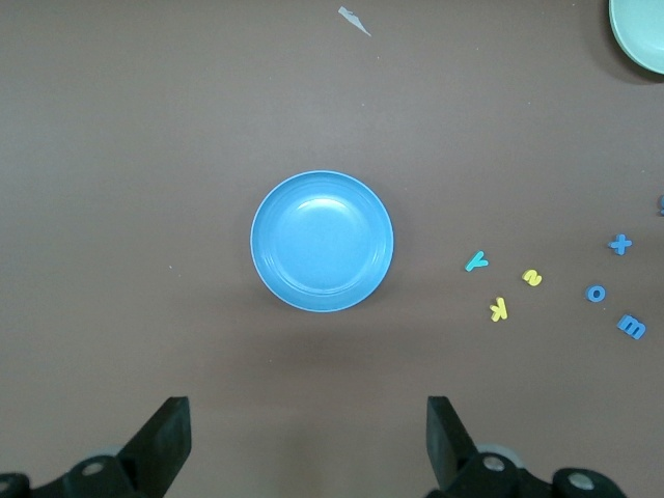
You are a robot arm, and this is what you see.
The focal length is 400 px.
How far from the camera would you say the point at (x=55, y=79) is? Measure in centimetres. Round it.
It's about 55 centimetres away.
Would you say the point at (x=297, y=283) lies more than 30 centimetres from where the camera is? (yes/no)
yes
Could you estimate how far the blue plate at (x=322, y=241) is from the camera? Measure in centimetres. Round it. If it isn't there, say "N/A".
58 centimetres, roughly.
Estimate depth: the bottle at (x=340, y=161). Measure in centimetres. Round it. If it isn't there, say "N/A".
N/A
